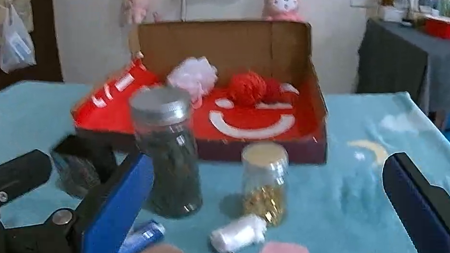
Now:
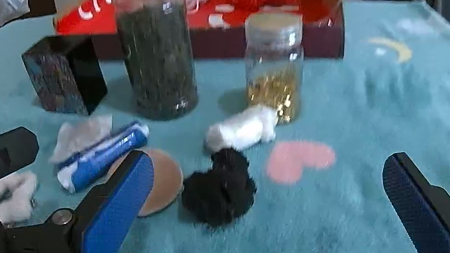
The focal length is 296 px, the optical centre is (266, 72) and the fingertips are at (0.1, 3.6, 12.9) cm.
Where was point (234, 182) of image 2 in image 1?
out of view
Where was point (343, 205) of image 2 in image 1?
out of view
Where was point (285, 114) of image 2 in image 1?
[272, 219]
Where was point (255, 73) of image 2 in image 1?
[249, 190]
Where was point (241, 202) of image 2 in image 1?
out of view
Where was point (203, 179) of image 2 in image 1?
out of view
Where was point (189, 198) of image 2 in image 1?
out of view
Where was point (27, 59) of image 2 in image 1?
[55, 154]
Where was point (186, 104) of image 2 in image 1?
[194, 208]
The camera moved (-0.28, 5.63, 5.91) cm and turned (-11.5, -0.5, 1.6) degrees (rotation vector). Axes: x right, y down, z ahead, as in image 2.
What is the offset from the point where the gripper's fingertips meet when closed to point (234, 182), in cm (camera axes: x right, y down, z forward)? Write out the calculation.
In image 1: out of view, so can't triangulate
Depth by eye: about 14.3 cm
Right of the camera: about -1.6 cm
Down from the camera: about 5.6 cm
Offset = (right, down, depth) - fingertips = (-1.6, 5.6, 14.3) - (0.1, 3.6, 12.9) = (-1.7, 2.0, 1.4) cm
Would the fingertips close on that exact spot? no
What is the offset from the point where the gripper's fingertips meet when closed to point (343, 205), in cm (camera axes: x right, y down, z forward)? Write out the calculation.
In image 1: out of view, so can't triangulate
Depth by eye: about 15.7 cm
Right of the camera: about 4.5 cm
Down from the camera: about 7.8 cm
Offset = (right, down, depth) - fingertips = (4.5, 7.8, 15.7) - (0.1, 3.6, 12.9) = (4.4, 4.2, 2.8) cm
Would the fingertips close on that exact spot? no
